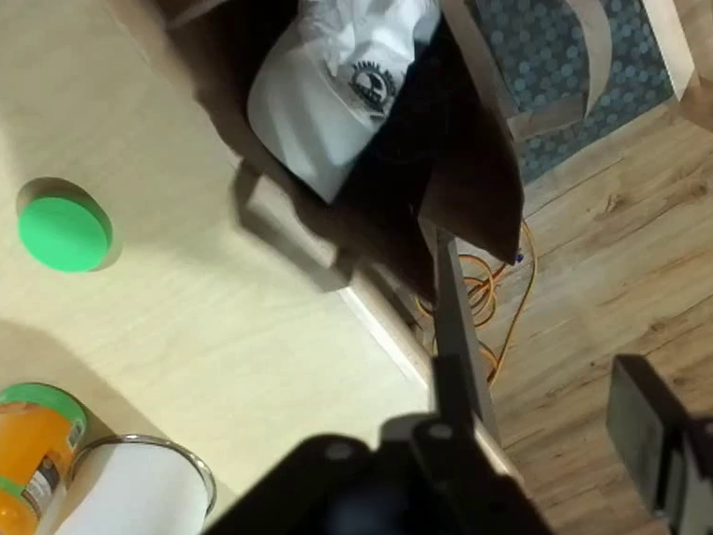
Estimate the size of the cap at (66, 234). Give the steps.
Real size ≈ 7.4 cm
Edges: (20, 234), (111, 234)
Apparent size = 111 − 20 = 91 px
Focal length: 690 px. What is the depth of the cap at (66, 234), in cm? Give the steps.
Distance = focal length × real size / apparent size = 690 × 7.4 / 91 = 56.1 cm
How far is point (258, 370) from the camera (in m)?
0.69
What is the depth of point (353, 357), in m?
0.69
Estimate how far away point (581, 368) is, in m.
1.70
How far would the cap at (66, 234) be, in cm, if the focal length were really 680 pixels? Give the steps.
Distance = focal length × real size / apparent size = 680 × 7.4 / 91 = 55.3 cm
